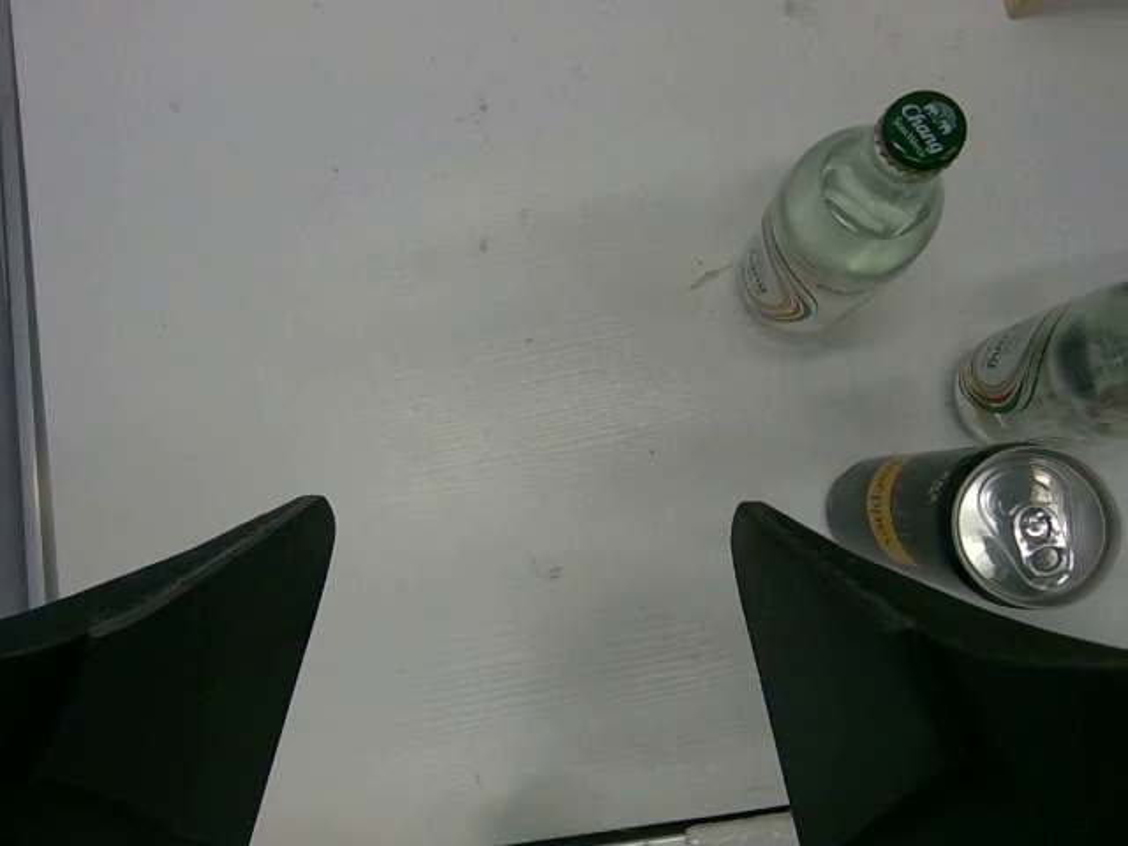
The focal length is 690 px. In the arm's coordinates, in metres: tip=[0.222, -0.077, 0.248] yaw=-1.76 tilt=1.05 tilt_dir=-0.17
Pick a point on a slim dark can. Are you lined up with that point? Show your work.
Slim dark can: at (1016, 520)
Going straight down, the gripper lands at: (562, 536)
Error right in the image ≈ 0.153 m
Error up in the image ≈ 0.002 m
Image right, in the arm's axes = (cos(yaw), sin(yaw)) = (cos(-1.76), sin(-1.76)) = (-0.188, -0.982)
Image up, in the arm's axes = (-sin(yaw), cos(yaw)) = (0.982, -0.188)
Move = error right * image right + error up * image up = 0.153 * (-0.188, -0.982) + 0.002 * (0.982, -0.188) = (-0.027, -0.151) m
New position = tip + move = (0.222, -0.077) + (-0.027, -0.151) = (0.195, -0.228) m
Distance to move = sqrt((-0.027)^2 + (-0.151)^2) = 0.153 m
Lined up (within 0.02 m)? 0.153 >= 0.02, so no
